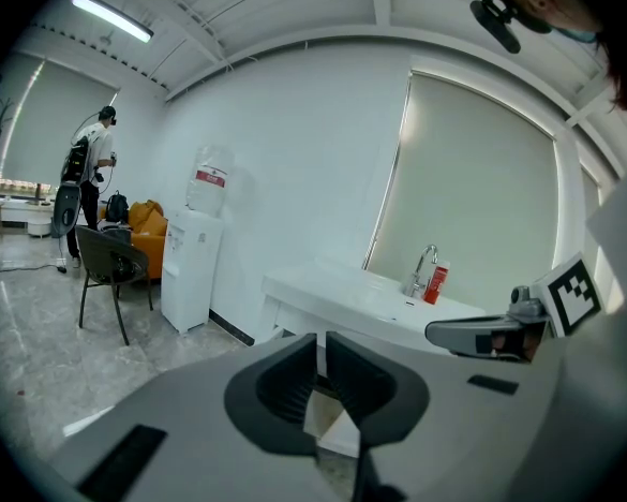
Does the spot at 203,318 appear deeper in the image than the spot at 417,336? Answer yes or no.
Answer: yes
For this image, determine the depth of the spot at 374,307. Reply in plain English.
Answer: From the look of it, the spot at 374,307 is 15.3 inches from the camera.
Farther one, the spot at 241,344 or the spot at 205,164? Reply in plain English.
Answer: Comparing how far the spot at 241,344 and the spot at 205,164 are from the camera, the farther is the spot at 241,344.
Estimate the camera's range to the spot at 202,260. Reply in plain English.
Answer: The camera's distance to the spot at 202,260 comes out to 38.7 inches.
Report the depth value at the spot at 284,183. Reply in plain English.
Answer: From the look of it, the spot at 284,183 is 38.9 inches from the camera.
